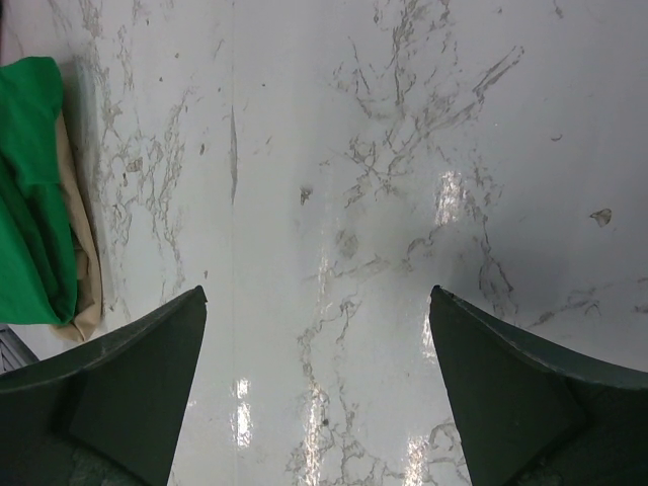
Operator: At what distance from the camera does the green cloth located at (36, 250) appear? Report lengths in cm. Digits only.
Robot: 32.2
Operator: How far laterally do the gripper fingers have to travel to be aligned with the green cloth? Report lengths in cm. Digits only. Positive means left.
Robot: 23.2
